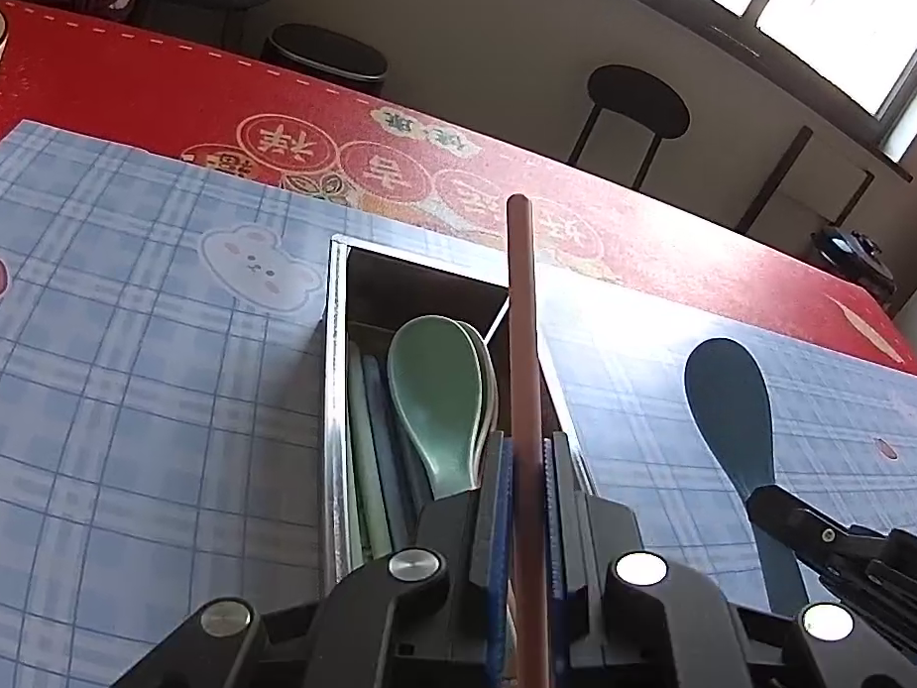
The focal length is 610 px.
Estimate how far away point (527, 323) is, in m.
0.122
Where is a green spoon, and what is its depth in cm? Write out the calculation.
Pixel: (437, 382)
Edges: (397, 415), (484, 393)
Size in the image = sqrt((484 - 397)**2 + (415 - 393)**2) = 90 px
Physical size ~ 3.4 cm
Distance from the camera = focal length * physical size / size in the image = 610 * 3.4 / 90 = 23.0 cm
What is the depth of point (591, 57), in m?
1.257
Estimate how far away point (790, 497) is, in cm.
22.0
